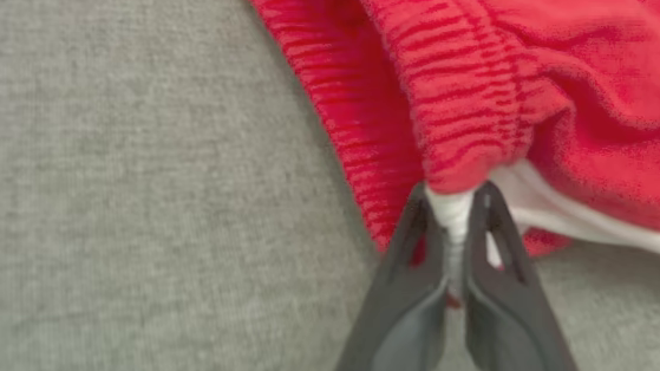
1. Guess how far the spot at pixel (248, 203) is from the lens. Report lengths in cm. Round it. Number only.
11
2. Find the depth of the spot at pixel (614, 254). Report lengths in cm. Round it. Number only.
12
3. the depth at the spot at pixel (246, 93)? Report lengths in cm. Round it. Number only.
12
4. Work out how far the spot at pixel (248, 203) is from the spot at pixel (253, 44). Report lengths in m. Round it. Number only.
0.04
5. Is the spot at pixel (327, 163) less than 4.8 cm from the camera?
No.
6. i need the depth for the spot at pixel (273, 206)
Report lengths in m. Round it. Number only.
0.11
